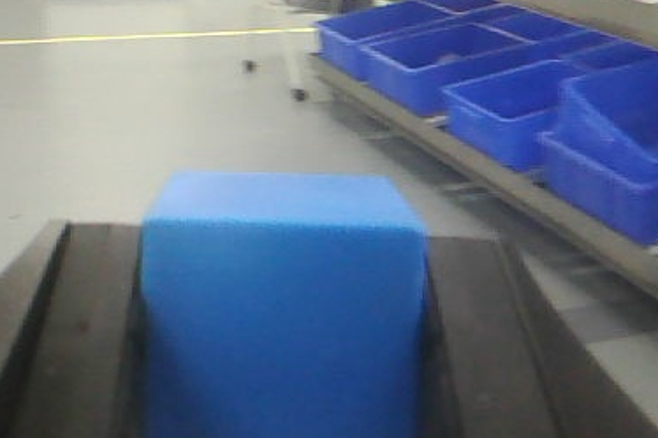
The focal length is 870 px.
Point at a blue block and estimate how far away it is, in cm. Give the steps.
Location: (285, 277)
Edges: (150, 328), (419, 335)
Span in pixels = √((419 - 150)² + (335 - 328)²) = 269 px
Real span ≈ 3.1 cm
Depth = focal length × real span / span in pixels = 870 × 3.1 / 269 = 10.0 cm
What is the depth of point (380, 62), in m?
2.664
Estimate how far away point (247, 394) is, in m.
0.102
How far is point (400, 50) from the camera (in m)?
2.772
